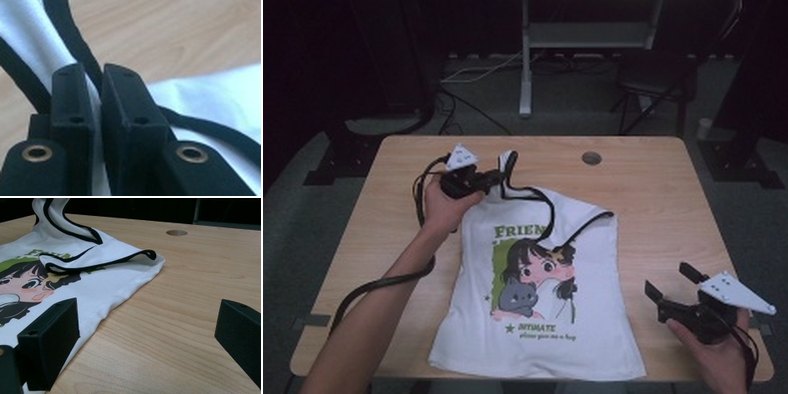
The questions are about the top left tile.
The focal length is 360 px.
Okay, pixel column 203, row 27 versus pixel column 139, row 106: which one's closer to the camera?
pixel column 139, row 106
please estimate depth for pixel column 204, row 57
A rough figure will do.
around 30 centimetres
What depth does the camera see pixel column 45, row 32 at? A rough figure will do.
around 10 centimetres
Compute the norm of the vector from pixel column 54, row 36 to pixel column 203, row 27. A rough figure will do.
around 25 centimetres
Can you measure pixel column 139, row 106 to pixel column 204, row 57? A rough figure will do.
around 22 centimetres
